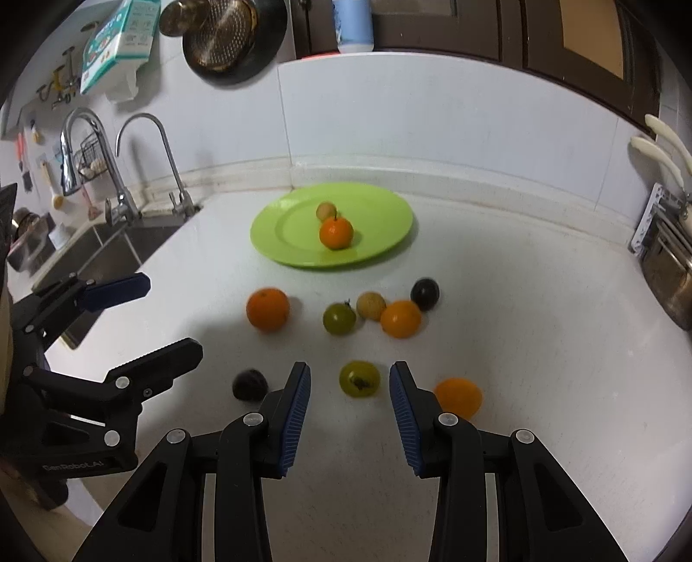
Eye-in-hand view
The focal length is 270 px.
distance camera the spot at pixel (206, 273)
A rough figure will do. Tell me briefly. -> Estimated at 0.31 m.
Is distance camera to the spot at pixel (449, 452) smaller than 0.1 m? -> yes
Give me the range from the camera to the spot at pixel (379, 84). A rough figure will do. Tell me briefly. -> Roughly 0.31 m.
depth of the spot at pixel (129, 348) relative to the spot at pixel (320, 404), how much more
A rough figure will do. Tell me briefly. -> Close to 0.04 m.
